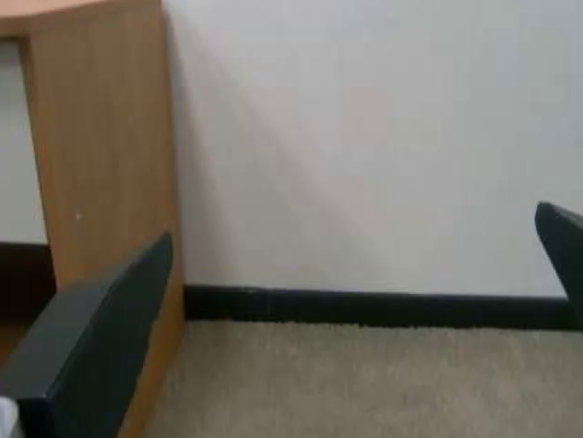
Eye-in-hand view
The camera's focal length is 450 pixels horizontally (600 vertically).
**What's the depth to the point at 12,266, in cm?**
about 82.3 cm

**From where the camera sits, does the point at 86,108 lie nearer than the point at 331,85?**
yes

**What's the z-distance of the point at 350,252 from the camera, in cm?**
about 78.6 cm

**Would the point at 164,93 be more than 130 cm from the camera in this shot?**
no

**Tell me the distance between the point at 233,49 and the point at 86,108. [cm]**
about 26.8 cm

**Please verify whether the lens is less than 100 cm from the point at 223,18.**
yes

